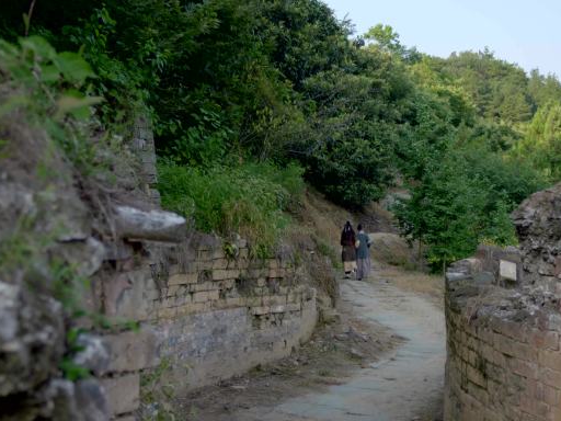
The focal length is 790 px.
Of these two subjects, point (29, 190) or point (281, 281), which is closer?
point (29, 190)

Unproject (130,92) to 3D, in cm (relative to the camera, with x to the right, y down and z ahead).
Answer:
(-193, -152, 1023)

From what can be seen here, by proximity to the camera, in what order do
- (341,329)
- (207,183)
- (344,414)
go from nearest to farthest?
1. (344,414)
2. (207,183)
3. (341,329)

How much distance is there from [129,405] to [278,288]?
8.89 m

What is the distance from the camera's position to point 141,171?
9.41 m

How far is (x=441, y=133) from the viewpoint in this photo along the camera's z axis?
24.8 meters

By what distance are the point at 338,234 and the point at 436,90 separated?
16258 mm

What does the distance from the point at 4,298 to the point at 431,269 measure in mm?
21310

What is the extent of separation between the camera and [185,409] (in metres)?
9.61

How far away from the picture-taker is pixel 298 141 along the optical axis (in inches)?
820

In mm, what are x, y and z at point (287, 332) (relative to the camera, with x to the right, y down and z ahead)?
(116, 1977, 12766)

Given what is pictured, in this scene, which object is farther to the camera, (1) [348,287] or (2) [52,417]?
(1) [348,287]

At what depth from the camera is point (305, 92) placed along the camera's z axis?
74.2 ft

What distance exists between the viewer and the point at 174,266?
10.3 meters

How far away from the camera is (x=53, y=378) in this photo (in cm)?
231

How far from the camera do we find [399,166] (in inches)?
957

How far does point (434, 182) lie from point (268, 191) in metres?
9.76

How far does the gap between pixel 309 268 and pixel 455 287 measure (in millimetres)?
6982

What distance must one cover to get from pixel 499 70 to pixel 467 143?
148 feet

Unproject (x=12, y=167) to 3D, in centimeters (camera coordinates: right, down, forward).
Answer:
(-85, -14, 252)

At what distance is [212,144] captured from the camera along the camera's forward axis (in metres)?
13.1

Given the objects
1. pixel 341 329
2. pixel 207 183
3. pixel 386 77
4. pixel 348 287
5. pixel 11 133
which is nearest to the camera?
pixel 11 133

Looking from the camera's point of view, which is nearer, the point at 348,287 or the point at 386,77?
the point at 348,287
